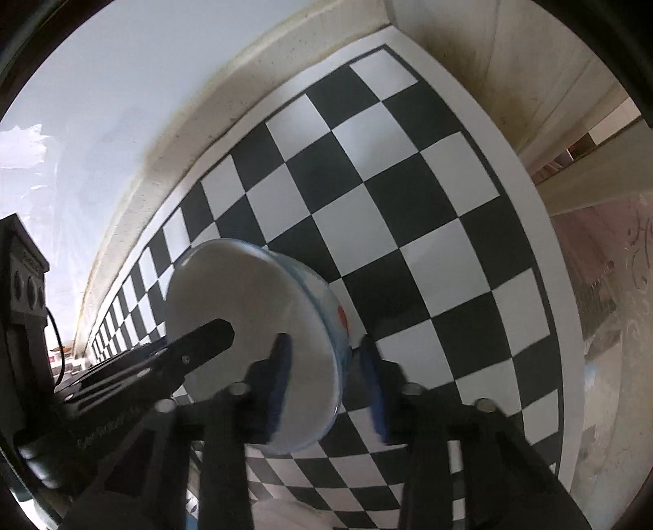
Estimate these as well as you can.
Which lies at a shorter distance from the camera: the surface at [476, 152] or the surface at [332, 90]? The surface at [476, 152].
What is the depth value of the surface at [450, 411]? 6.8 cm.
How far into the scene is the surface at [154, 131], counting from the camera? 17.3 cm.
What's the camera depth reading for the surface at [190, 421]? 6.3 cm.
